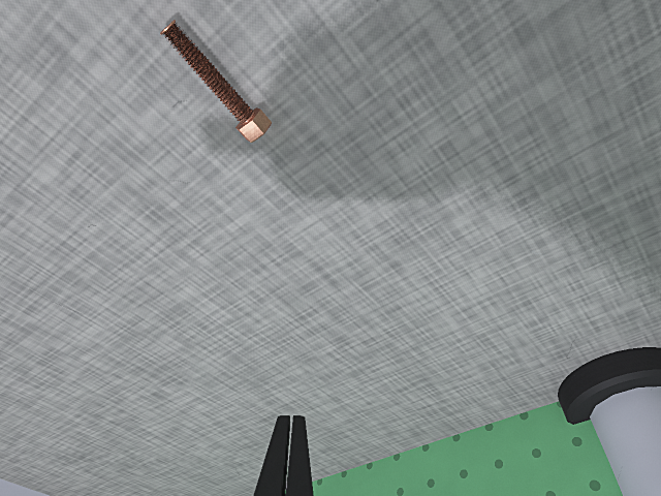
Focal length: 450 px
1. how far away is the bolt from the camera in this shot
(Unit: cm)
approximately 18 centimeters
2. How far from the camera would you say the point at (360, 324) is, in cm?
approximately 29 centimeters
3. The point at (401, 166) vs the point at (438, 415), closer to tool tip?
the point at (401, 166)
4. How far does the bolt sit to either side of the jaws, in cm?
left by 4 centimeters
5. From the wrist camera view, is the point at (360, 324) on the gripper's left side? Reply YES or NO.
NO
